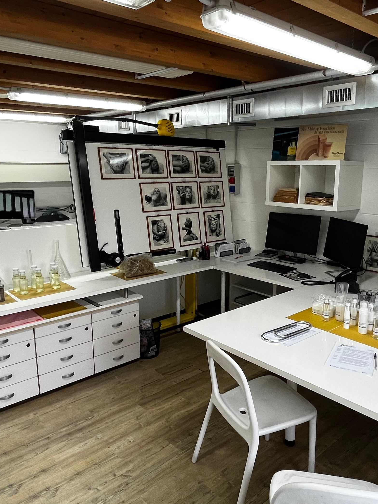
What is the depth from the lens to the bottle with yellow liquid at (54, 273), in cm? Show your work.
Edges: (53, 262), (56, 289)
Actual size across the line of sight ≈ 21.0 cm
Size in the image = √((56 - 53)² + (289 - 262)²) = 27 px
Focal length ≈ 410 px
Distance = focal length × actual size / size in the image = 410 × 21.0 / 27 = 318.9 cm
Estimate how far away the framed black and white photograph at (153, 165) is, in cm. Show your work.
Edges: (136, 163), (166, 163)
Actual size across the line of sight ≈ 26.4 cm
Size in the image = 166 - 136 = 30 px
Distance = focal length × actual size / size in the image = 410 × 26.4 / 30 = 360.8 cm
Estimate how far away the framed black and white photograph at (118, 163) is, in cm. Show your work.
Edges: (99, 163), (133, 163)
Actual size across the line of sight ≈ 28.2 cm
Size in the image = 133 - 99 = 34 px
Distance = focal length × actual size / size in the image = 410 × 28.2 / 34 = 340.1 cm
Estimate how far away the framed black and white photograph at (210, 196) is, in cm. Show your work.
Edges: (211, 182), (211, 207)
Actual size across the line of sight ≈ 25.4 cm
Size in the image = 207 - 182 = 25 px
Distance = focal length × actual size / size in the image = 410 × 25.4 / 25 = 416.6 cm
